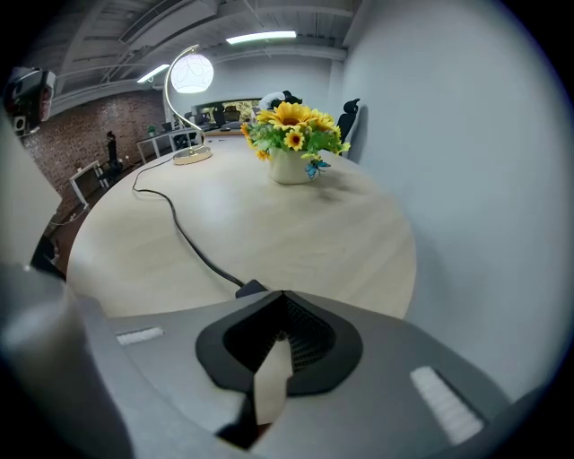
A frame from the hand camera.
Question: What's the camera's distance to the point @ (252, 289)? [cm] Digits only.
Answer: 12.5

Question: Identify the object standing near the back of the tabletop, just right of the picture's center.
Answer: It is a pale pot of yellow and orange flowers with green leaves.

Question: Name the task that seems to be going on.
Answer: Possibly reaching for the end of a black cable

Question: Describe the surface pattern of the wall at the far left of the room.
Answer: Reddish-brown brick pattern

